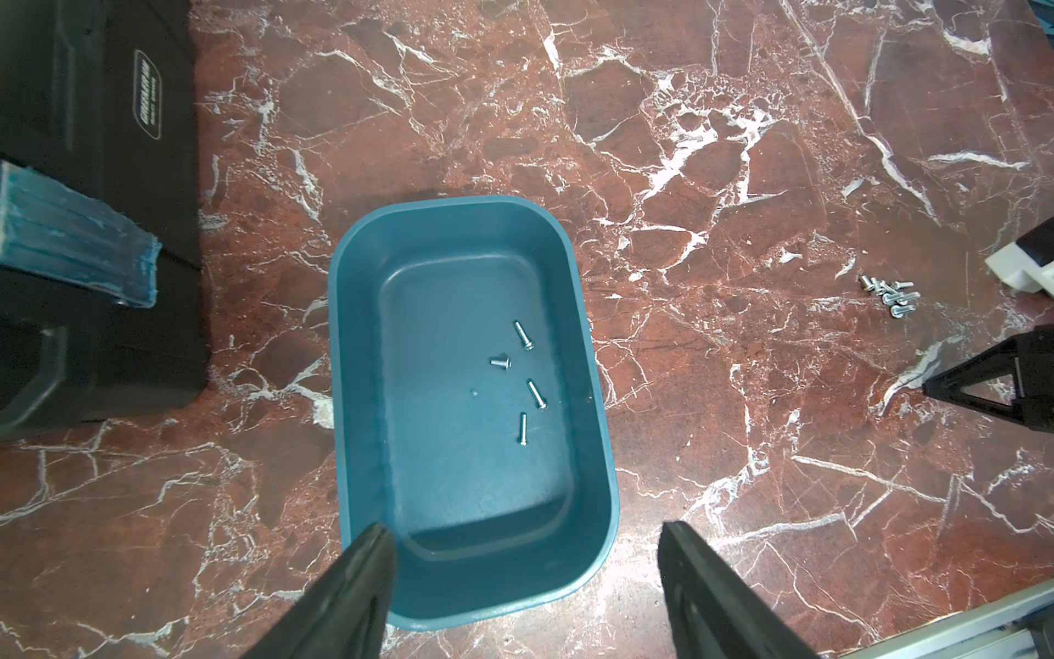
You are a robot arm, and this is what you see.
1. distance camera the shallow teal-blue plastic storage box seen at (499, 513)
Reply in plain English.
From the viewpoint of this photo, the shallow teal-blue plastic storage box seen at (499, 513) is 27.9 centimeters away.
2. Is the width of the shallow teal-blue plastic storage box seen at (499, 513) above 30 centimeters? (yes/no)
No
